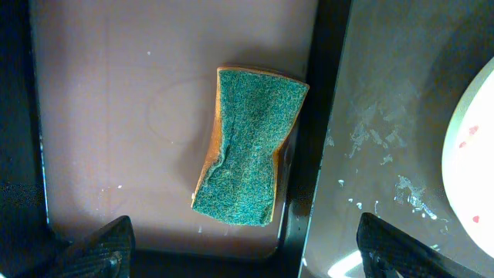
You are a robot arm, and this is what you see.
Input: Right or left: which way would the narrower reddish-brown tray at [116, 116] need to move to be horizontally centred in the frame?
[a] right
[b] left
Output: a
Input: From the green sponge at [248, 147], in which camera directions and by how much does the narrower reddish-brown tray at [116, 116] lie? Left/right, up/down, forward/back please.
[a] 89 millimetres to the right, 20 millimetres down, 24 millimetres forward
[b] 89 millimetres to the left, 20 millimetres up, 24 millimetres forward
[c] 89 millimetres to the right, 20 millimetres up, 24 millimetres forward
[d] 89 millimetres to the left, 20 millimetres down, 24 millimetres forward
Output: b
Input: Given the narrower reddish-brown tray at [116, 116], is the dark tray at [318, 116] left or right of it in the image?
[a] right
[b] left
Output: a
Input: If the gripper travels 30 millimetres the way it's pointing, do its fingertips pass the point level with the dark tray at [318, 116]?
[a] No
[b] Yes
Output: a
